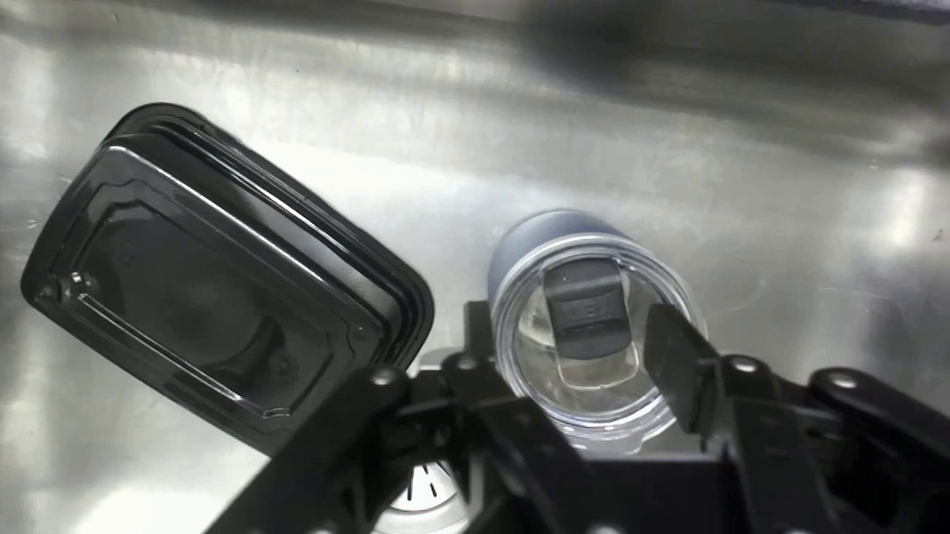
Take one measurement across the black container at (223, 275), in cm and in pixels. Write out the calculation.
Actual span: about 13.9 cm
Edge pixels: (160, 392), (301, 184)
Span in pixels = sqrt((301 - 160)^2 + (392 - 184)^2) = 251 px
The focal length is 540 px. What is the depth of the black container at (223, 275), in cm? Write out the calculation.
Depth = focal length * actual span / span in pixels = 540 * 13.9 / 251 = 29.9 cm
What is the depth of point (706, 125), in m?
0.31
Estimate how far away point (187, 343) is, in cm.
29.2
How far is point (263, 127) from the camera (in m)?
0.32
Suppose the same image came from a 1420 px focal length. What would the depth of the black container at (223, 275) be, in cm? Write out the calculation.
Depth = focal length * actual span / span in pixels = 1420 * 13.9 / 251 = 78.6 cm
